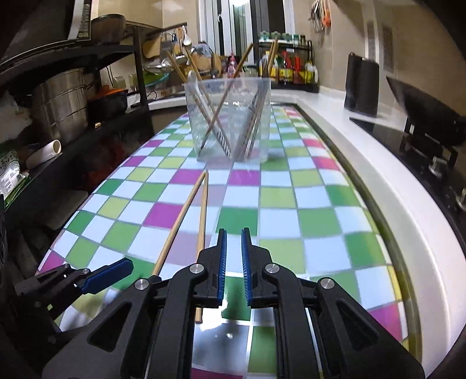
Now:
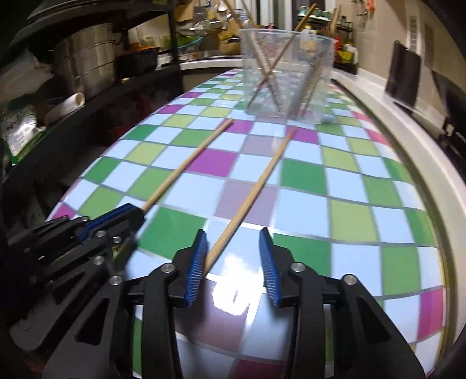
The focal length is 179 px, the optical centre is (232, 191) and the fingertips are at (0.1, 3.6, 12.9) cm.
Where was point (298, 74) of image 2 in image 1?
[240, 117]
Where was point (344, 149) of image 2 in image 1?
[285, 185]
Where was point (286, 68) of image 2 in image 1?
[230, 111]
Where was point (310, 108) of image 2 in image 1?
[258, 147]
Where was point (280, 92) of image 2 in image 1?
[226, 136]
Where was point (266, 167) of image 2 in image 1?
[206, 217]
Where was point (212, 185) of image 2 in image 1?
[162, 237]
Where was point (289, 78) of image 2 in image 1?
[234, 121]
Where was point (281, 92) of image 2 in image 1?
[227, 136]
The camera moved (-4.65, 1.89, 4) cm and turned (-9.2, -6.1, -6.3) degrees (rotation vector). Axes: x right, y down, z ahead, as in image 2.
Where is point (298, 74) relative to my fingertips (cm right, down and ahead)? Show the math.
In image 1: (240, 117)
Lens distortion: too large to triangulate
Depth: about 22.7 cm
Right of the camera: about 10.4 cm
Down from the camera: about -18.6 cm
From the fingertips = (right, down, depth) - fingertips = (10.4, -18.6, 22.7) - (0.1, 3.6, 12.9) = (10.3, -22.2, 9.8) cm
If I closed now, would that point be between the fingertips? no
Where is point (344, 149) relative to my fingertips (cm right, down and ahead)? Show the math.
In image 1: (285, 185)
Lens distortion: too large to triangulate
Depth: about 21.2 cm
Right of the camera: about 15.6 cm
Down from the camera: about -5.9 cm
From the fingertips = (right, down, depth) - fingertips = (15.6, -5.9, 21.2) - (0.1, 3.6, 12.9) = (15.5, -9.5, 8.3) cm
If I closed now, would that point be between the fingertips? no
